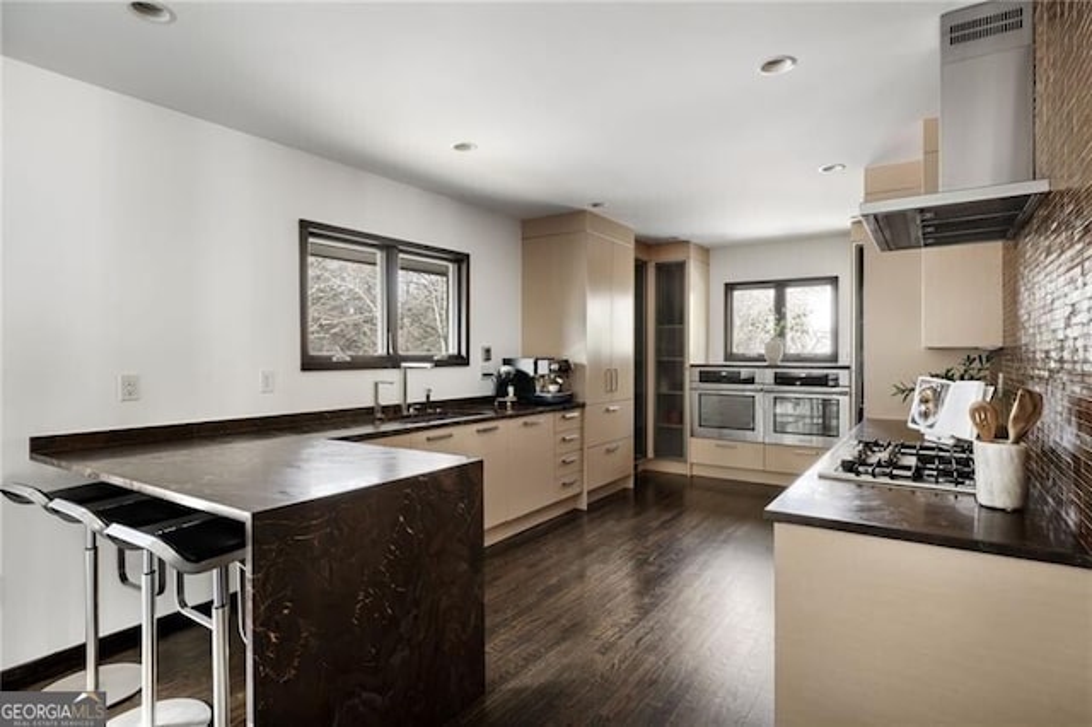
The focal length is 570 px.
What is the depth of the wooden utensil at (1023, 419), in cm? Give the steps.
Opposite edges: (1033, 390), (1014, 444)
Actual span ≈ 13.6 cm
Apparent span = √((1033 − 1014)² + (444 − 390)²) = 57 px
Distance from the camera = focal length × actual span / apparent span = 570 × 13.6 / 57 = 136.0 cm
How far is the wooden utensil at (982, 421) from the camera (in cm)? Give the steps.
Opposite edges: (983, 400), (983, 442)
Actual span ≈ 10.3 cm
Apparent span = 442 − 400 = 42 px
Distance from the camera = focal length × actual span / apparent span = 570 × 10.3 / 42 = 139.8 cm
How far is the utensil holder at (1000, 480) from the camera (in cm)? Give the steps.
Opposite edges: (1001, 440), (1001, 510)
Actual span ≈ 17.2 cm
Apparent span = 510 − 440 = 70 px
Distance from the camera = focal length × actual span / apparent span = 570 × 17.2 / 70 = 140.1 cm
